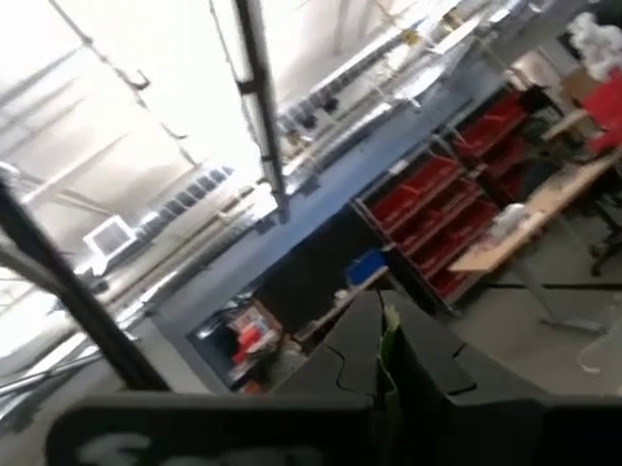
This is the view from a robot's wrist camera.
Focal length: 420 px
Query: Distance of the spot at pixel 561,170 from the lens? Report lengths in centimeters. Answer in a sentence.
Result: The z-distance from the camera to the spot at pixel 561,170 is 301 centimetres.
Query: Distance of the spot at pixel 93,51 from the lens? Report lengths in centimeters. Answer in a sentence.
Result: The z-distance from the camera to the spot at pixel 93,51 is 236 centimetres.
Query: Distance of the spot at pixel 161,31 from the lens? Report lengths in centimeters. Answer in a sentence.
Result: The z-distance from the camera to the spot at pixel 161,31 is 256 centimetres.
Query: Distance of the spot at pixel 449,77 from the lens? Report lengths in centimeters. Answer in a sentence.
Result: The z-distance from the camera to the spot at pixel 449,77 is 511 centimetres.
